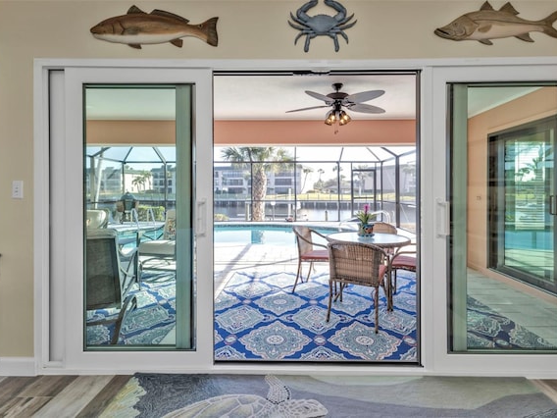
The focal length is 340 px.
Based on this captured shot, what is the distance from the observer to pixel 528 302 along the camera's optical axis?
7.65 ft

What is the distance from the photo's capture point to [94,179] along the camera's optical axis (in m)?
2.37

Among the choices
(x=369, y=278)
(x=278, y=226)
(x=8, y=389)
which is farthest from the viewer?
(x=278, y=226)

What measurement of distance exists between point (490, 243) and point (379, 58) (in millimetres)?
1471

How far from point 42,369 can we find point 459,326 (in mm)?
2823

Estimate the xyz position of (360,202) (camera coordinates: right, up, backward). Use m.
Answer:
(2.35, 0.18, -9.81)

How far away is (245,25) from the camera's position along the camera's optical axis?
7.53 feet

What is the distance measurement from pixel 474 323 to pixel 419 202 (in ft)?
2.93

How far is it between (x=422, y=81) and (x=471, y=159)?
61 centimetres

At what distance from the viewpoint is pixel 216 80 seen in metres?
4.26

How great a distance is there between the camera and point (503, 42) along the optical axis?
2.22 metres

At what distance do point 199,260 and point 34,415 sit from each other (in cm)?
122

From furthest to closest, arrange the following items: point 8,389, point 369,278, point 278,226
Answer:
point 278,226 → point 369,278 → point 8,389

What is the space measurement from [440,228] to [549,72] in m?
1.24

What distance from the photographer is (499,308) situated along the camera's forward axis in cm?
233

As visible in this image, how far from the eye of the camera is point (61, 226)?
7.83 ft

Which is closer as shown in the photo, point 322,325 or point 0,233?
point 0,233

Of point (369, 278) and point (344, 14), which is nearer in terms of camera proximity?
point (344, 14)

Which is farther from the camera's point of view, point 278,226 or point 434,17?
point 278,226

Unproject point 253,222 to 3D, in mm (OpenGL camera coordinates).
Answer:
(-727, -389, -10087)

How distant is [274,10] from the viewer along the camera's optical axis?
7.51ft

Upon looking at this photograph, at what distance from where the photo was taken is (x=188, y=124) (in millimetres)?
2325

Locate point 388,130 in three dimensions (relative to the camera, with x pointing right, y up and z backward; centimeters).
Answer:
(205, 146, -635)
